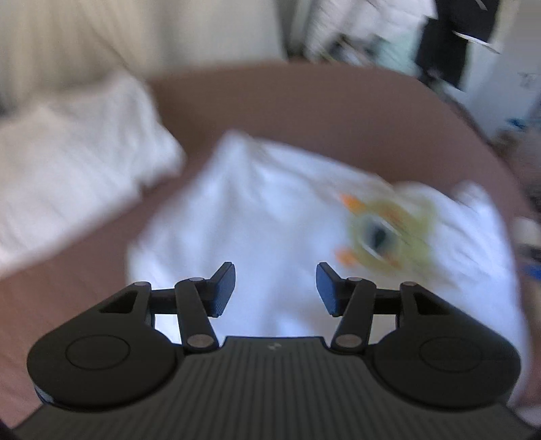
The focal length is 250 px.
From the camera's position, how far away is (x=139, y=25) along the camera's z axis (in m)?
0.41

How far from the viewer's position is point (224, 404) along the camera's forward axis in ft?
0.14

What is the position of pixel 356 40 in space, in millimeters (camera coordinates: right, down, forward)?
(367, -771, 861)

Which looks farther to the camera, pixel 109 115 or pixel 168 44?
pixel 168 44

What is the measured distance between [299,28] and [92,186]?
909 mm

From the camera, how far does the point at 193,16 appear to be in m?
0.49

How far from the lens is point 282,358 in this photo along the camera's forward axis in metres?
0.06

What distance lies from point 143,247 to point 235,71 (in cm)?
42.0

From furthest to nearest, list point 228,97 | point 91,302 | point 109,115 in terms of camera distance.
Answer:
point 228,97 → point 109,115 → point 91,302

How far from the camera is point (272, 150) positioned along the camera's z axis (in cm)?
33.8

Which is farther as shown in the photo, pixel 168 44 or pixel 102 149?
pixel 168 44

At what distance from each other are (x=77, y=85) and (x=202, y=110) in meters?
0.48

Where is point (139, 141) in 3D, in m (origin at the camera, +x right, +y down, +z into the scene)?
(-0.165, -0.094, 0.273)

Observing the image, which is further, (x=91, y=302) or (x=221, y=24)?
(x=221, y=24)

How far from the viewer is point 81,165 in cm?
23.9

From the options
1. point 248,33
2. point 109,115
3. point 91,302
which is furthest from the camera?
point 248,33

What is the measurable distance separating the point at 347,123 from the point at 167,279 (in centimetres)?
39.7

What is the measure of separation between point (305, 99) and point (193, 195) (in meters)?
0.31

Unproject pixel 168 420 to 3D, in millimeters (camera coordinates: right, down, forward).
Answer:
(-21, 41, 35)

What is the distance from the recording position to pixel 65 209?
0.22m

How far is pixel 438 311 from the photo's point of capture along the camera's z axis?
2.87 inches

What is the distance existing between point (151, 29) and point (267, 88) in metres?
0.35

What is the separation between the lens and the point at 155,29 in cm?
44.1
